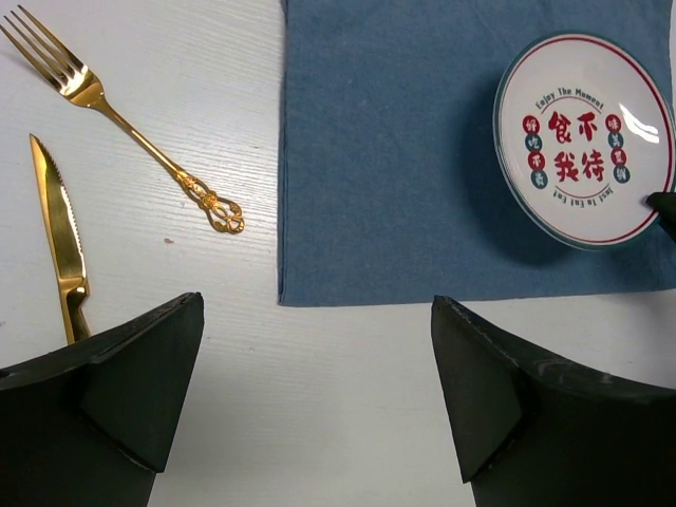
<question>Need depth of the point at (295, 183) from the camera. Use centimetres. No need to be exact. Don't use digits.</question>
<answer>Thirty-four centimetres</answer>
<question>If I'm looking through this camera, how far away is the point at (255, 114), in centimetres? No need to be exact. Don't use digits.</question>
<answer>Thirty-four centimetres</answer>
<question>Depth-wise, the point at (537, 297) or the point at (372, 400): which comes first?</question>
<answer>The point at (372, 400)</answer>
